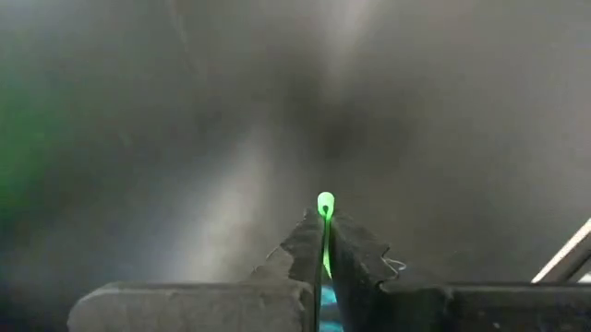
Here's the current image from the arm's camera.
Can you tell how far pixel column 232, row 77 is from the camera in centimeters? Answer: 13.1 cm
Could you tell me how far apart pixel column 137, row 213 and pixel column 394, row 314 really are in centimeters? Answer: 14.3 cm
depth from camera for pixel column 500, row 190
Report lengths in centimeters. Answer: 15.7 cm
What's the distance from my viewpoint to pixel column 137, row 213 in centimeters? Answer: 15.2 cm
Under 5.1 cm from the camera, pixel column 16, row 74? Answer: No
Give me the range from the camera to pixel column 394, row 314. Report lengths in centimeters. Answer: 4.8 cm
